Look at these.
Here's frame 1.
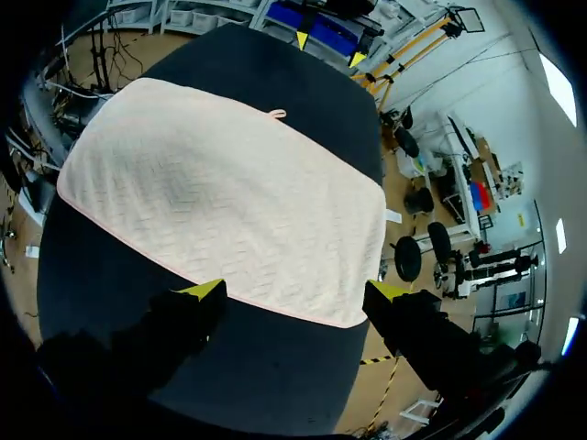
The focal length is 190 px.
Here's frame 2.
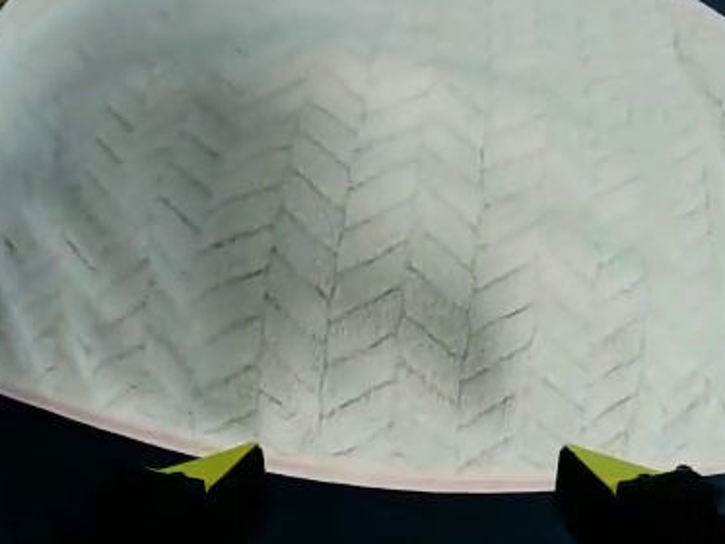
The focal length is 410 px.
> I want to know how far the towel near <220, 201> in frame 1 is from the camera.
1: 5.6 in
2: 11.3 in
2: 11.3 in
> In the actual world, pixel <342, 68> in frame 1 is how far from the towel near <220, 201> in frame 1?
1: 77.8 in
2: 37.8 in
1: 77.8 in
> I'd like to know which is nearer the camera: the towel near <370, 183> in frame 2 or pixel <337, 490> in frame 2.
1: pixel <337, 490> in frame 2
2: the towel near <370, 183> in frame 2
1: pixel <337, 490> in frame 2
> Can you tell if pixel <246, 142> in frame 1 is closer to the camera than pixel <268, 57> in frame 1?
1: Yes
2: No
1: Yes
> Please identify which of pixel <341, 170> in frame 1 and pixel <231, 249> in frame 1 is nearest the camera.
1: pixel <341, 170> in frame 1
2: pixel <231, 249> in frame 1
2: pixel <231, 249> in frame 1
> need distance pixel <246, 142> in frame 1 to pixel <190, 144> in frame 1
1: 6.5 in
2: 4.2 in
2: 4.2 in
